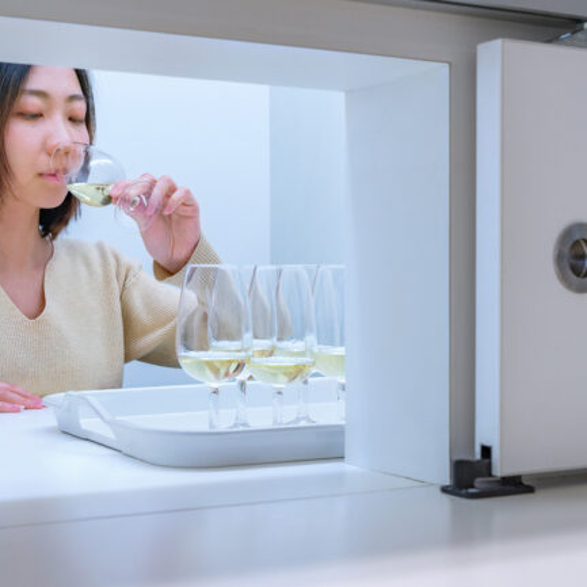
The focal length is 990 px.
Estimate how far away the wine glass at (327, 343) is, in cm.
119.4
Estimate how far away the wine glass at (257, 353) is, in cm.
111.4
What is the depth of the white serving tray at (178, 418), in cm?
126.4
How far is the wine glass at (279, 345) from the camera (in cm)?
112.8
